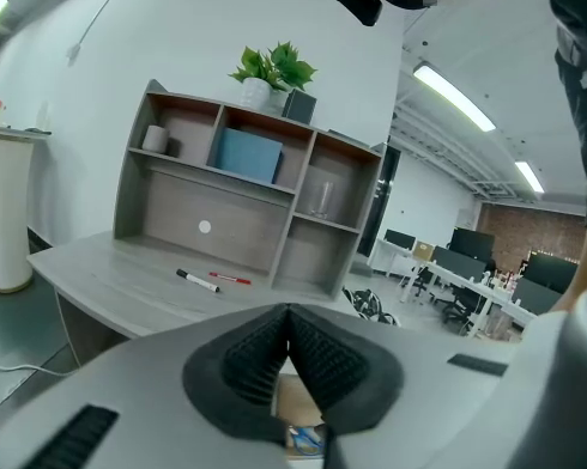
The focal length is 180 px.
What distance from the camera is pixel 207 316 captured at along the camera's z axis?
1.262ft

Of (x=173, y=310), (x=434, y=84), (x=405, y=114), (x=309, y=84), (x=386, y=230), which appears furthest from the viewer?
(x=386, y=230)

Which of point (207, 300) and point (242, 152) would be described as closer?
point (207, 300)

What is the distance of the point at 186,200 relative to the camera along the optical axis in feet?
2.089

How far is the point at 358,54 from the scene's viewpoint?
0.557 m

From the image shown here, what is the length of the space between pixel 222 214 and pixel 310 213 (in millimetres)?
347

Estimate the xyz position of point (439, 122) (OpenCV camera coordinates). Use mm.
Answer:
(2269, -1660, 2039)

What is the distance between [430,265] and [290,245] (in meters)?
2.419

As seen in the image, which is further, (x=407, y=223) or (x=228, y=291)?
(x=407, y=223)

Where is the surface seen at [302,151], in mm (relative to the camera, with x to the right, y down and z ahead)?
(36, -317, 642)

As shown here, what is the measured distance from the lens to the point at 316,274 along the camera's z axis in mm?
768

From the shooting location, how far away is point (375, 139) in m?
0.663

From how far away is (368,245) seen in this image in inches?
141.10

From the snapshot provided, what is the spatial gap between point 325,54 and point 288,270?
3.108ft

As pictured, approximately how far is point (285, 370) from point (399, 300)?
3016 mm

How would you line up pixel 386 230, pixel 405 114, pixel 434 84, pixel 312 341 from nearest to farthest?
pixel 312 341
pixel 434 84
pixel 405 114
pixel 386 230

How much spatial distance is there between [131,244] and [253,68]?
743 mm

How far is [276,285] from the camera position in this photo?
652 millimetres

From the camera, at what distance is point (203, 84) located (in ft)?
1.735

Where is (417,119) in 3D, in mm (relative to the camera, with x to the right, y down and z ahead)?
(1895, -1692, 2099)

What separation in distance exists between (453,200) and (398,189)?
5.698ft

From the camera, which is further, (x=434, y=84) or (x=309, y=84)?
(x=434, y=84)

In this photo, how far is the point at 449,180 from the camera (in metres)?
3.403
